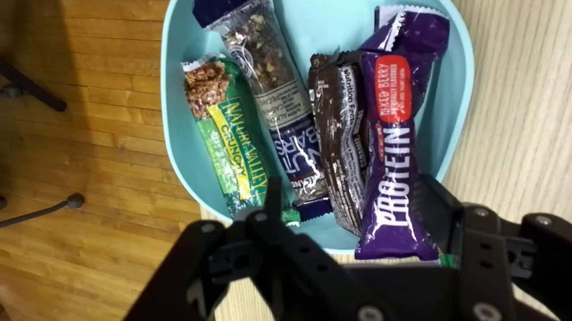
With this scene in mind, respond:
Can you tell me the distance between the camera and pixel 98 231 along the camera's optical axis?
5.318 ft

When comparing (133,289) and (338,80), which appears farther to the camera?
(133,289)

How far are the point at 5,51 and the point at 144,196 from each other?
0.832 m

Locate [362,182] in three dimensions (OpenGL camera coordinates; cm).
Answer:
(4.5, -1.3, -19.9)

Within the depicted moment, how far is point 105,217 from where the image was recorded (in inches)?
61.61

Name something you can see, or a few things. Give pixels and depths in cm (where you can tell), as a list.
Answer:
- light-blue rounded dish (330, 26): 20.6 cm
- brown-wrapped bar (342, 142): 19.4 cm
- clear-and-navy-wrapped nut bar (279, 107)
- green-and-yellow-wrapped granola bar (232, 147): 21.1 cm

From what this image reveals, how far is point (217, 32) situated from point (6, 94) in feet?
5.428

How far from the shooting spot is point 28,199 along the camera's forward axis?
1.703 metres

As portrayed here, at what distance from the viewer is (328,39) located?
20.9 centimetres

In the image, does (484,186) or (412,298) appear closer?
(412,298)

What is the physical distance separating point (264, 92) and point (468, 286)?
16.4cm

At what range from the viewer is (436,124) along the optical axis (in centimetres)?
20.0

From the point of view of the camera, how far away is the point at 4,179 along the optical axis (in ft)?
5.603

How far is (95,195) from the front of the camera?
1.531m

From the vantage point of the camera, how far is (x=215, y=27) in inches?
8.31

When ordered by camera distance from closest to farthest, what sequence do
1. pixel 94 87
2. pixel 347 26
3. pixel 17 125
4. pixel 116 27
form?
1. pixel 347 26
2. pixel 116 27
3. pixel 94 87
4. pixel 17 125

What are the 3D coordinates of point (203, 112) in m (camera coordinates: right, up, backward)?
(-0.056, 0.032, -0.214)

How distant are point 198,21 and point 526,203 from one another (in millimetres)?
243
